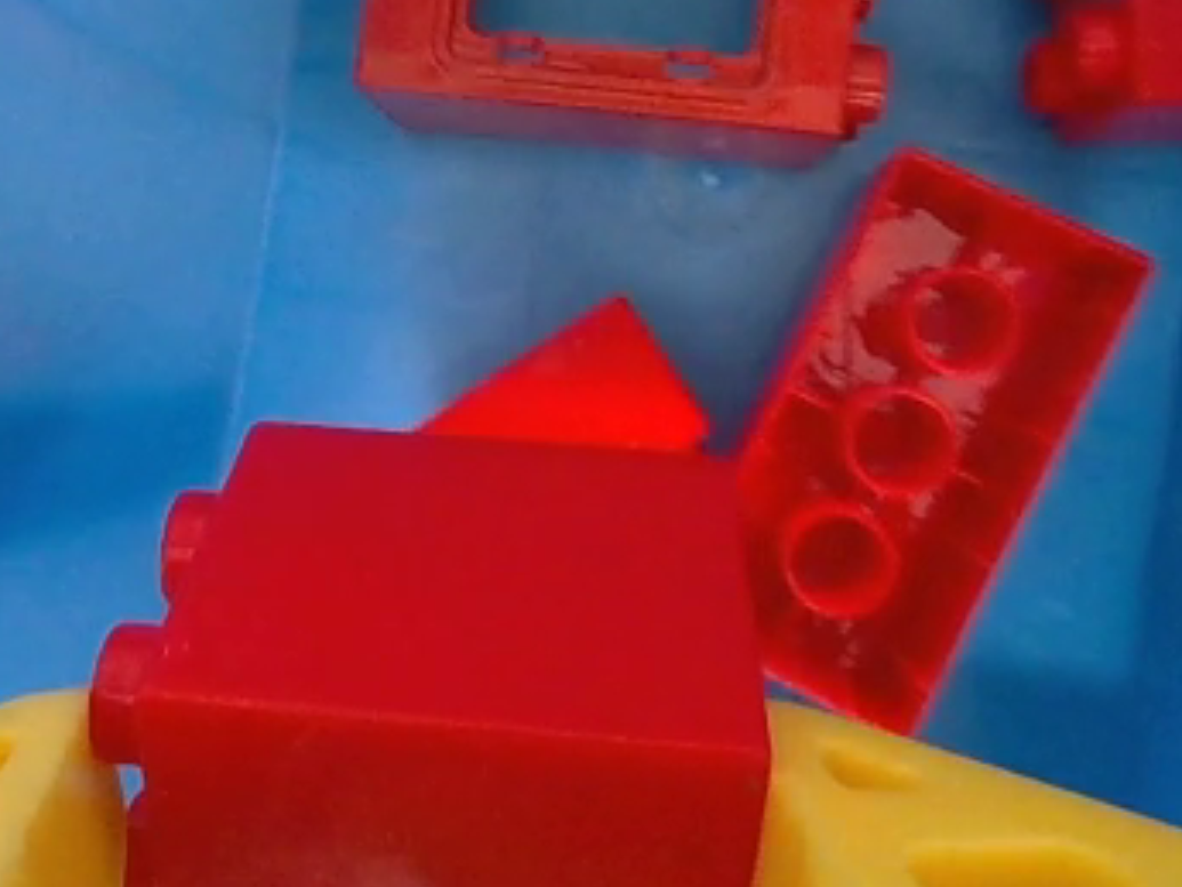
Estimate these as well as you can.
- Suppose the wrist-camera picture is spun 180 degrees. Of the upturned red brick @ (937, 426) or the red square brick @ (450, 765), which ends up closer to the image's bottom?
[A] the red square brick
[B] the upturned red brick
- [B]
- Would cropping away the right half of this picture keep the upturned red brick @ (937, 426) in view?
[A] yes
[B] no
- [B]
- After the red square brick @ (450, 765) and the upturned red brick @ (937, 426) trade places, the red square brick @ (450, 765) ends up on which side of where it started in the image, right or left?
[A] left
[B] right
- [B]
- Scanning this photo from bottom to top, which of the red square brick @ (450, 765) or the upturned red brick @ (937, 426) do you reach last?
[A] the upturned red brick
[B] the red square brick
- [A]
